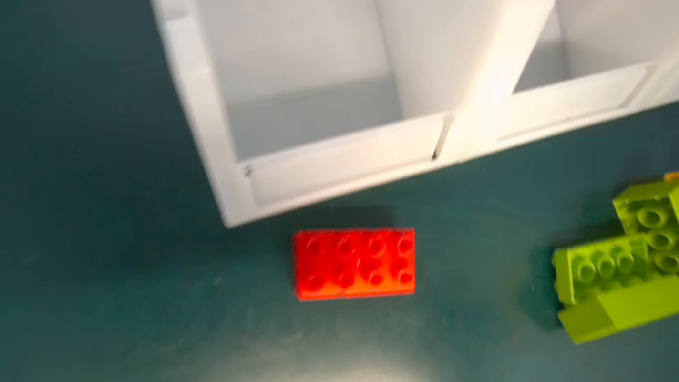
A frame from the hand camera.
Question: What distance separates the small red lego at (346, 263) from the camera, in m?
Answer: It's about 0.165 metres away.

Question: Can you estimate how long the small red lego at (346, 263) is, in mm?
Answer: It's about 65 millimetres long.

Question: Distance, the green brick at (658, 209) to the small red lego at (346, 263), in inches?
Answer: Somewhere around 8.2 inches.

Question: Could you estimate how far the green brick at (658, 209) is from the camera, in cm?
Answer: About 20.3 centimetres from the camera.

